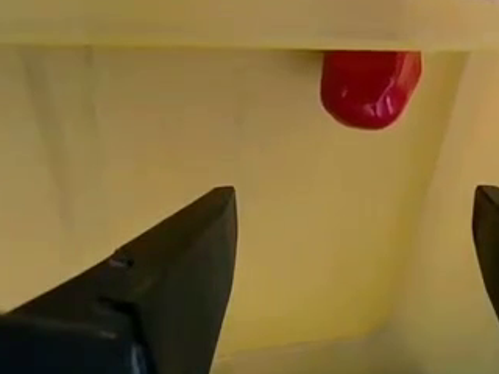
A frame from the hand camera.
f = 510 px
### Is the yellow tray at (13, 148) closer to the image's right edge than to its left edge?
no

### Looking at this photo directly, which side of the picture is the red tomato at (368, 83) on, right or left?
right

